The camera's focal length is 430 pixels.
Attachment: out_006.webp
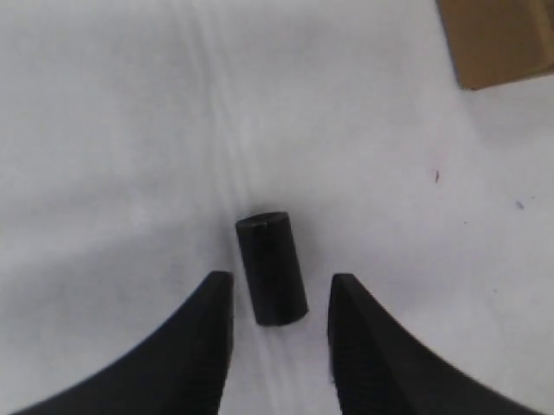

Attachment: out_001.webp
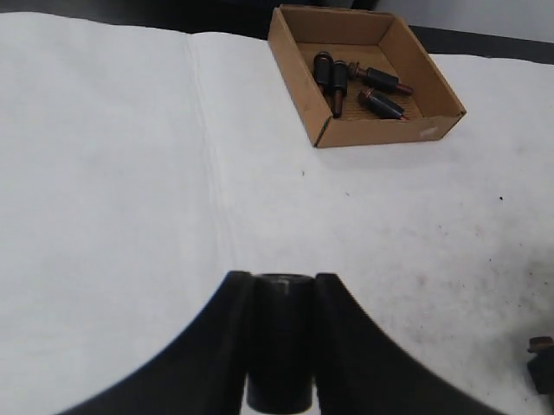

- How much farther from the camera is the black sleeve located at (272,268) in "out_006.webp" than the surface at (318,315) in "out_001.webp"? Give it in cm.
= 2.7
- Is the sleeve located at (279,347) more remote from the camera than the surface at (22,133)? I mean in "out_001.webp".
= No.
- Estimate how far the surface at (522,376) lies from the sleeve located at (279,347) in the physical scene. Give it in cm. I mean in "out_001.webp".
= 28.3
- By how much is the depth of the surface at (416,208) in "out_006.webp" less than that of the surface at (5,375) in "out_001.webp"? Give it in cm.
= 6.5
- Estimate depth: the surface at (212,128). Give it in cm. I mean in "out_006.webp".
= 13.9
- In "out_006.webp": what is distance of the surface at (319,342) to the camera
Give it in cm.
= 15.0
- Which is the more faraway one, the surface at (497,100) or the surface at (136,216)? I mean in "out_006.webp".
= surface at (497,100)
